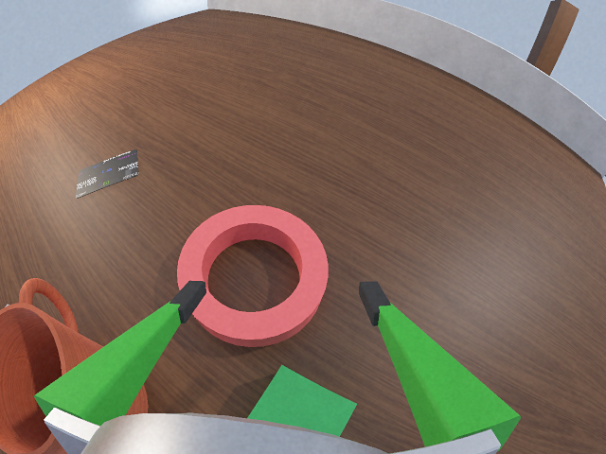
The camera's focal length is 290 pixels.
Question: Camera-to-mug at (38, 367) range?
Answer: roughly 0.121 metres

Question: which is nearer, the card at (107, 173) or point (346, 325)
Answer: point (346, 325)

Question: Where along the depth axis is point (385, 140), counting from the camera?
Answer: roughly 0.362 metres

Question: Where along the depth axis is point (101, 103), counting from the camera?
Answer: roughly 0.385 metres

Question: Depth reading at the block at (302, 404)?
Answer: roughly 0.148 metres

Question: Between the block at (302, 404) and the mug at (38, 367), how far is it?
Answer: roughly 0.188 metres

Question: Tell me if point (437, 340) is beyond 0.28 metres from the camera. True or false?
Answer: false

